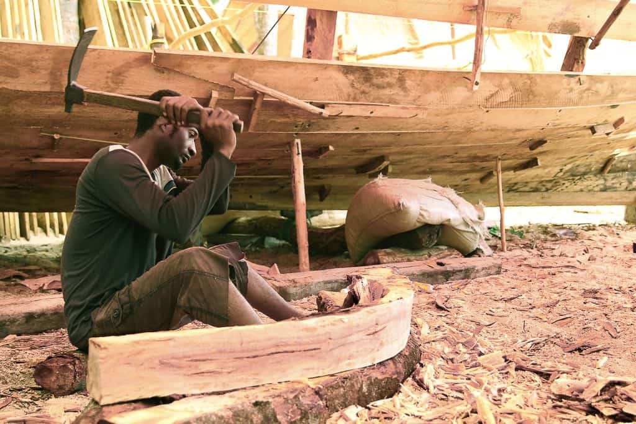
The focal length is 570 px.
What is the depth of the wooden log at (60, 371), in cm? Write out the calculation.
Endpoints: (33, 373), (86, 373)
True size ≈ 20.9 cm
Size in the image = 86 - 33 = 53 px
Depth = focal length · true size / size in the image = 570 · 20.9 / 53 = 224.8 cm
